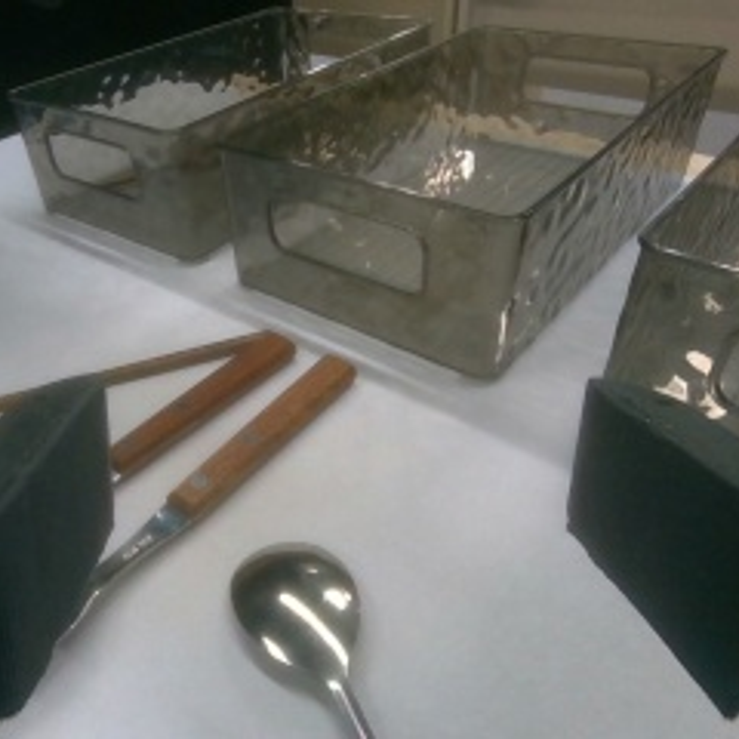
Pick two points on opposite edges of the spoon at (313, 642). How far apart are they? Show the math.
Actual size ≈ 3.0 cm
Edge pixels: (255, 648), (356, 638)
Size in the image = √((356 - 255)² + (648 - 638)²) = 101 px
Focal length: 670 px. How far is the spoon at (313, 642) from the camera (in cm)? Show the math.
Depth = focal length × actual size / size in the image = 670 × 3.0 / 101 = 19.9 cm
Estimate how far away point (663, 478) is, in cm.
8.1
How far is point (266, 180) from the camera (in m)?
0.30
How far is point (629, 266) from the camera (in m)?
0.34
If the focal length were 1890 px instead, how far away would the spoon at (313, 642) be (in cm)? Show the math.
Depth = focal length × actual size / size in the image = 1890 × 3.0 / 101 = 56.1 cm
